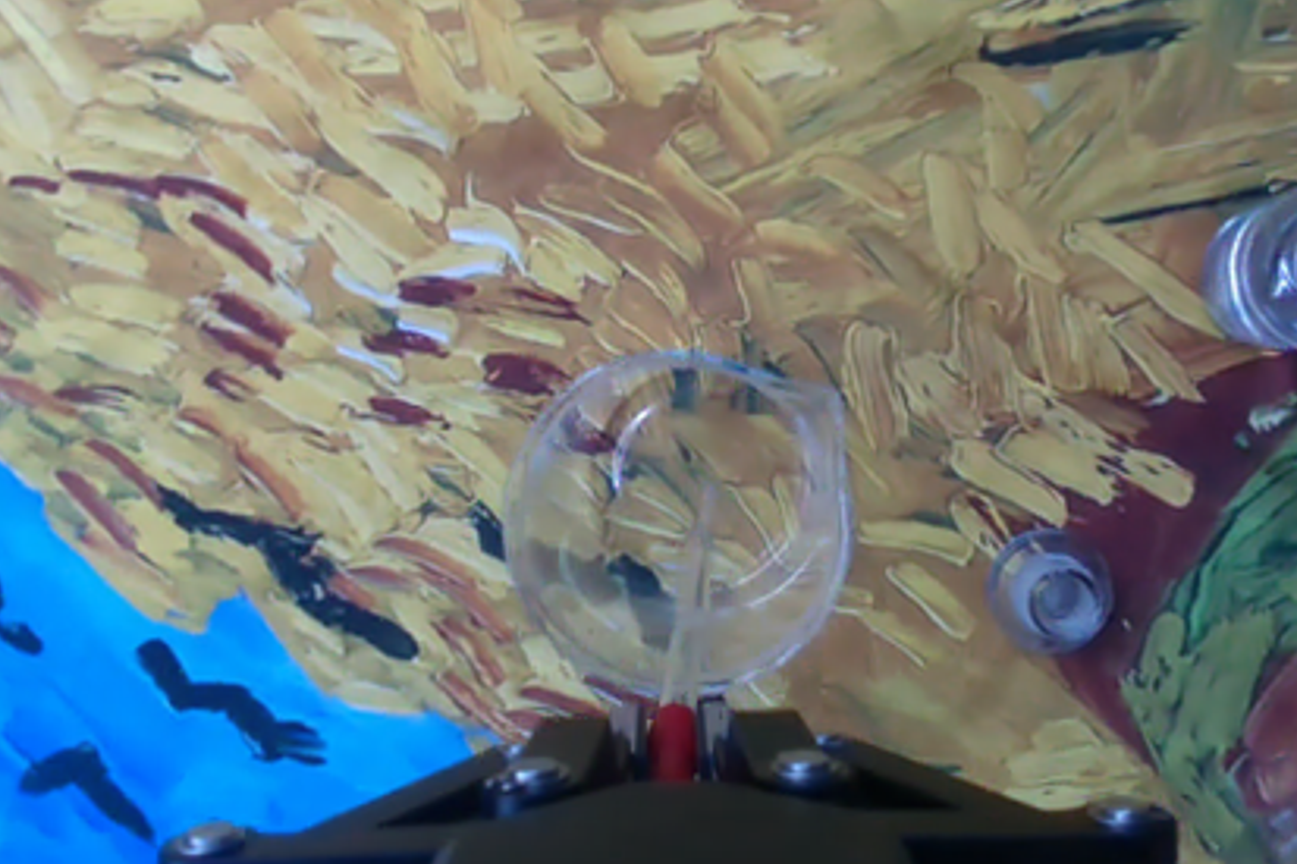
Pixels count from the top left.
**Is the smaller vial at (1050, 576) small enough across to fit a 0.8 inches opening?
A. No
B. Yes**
A. No

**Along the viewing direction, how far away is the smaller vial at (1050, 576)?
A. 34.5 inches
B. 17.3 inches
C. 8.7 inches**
B. 17.3 inches

